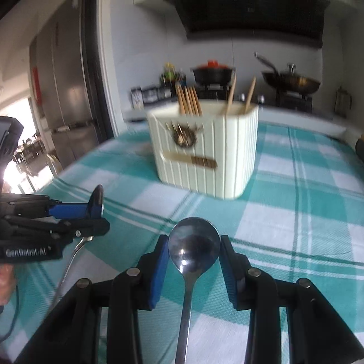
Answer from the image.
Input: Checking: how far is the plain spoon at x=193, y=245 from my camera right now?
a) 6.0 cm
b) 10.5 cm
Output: b
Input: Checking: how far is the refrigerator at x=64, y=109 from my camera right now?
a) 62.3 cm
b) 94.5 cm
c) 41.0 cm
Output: b
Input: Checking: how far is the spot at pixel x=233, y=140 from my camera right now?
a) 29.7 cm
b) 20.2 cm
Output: b
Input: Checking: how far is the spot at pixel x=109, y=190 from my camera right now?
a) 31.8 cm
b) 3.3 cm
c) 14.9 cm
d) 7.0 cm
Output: a
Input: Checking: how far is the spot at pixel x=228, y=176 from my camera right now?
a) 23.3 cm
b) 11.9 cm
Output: a
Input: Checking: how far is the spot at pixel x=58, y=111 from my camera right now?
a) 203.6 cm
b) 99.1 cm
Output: b
